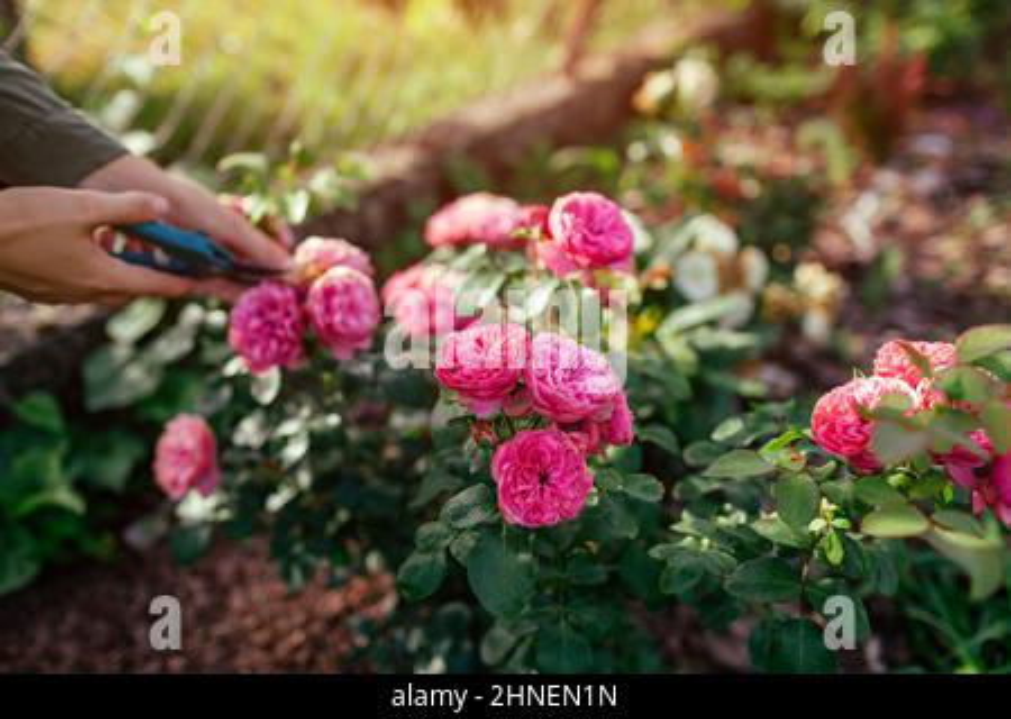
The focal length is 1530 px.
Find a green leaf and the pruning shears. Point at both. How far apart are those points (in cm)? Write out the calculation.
Green leaf: pixel (499, 576), depth ~ 100.0 cm
Pruning shears: pixel (187, 255), depth ~ 118.3 cm
Offset in the image plane ~ 33.0 cm
Depth offset = 118.3 - 100.0 = 18.3 cm
Distance = sqrt(offset in the image plane**2 + depth offset**2) = sqrt(33.0**2 + 18.3**2) = 37.7 cm
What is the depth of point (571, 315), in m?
1.093
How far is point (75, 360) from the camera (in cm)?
157.1
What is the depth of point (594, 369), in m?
0.975
